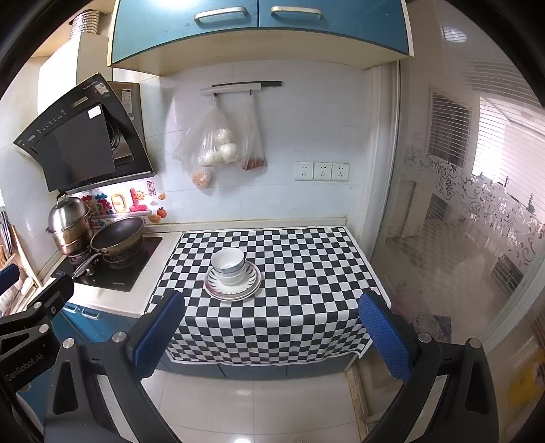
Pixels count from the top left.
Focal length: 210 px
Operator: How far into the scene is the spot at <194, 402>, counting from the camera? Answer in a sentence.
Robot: Measured from the camera, the spot at <194, 402> is 39 in away.
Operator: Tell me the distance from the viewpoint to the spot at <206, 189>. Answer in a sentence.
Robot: Looking through the camera, the spot at <206, 189> is about 43 in away.
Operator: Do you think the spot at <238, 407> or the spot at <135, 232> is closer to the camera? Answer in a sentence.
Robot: Of the spot at <238, 407> and the spot at <135, 232>, the shallower in depth is the spot at <135, 232>.
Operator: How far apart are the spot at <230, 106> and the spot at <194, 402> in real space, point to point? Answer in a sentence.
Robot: The spot at <230, 106> and the spot at <194, 402> sit about 70 in from each other.
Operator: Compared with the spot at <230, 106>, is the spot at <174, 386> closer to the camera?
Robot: No.
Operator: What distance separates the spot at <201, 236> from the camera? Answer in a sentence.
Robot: The spot at <201, 236> appears at a camera distance of 44 in.
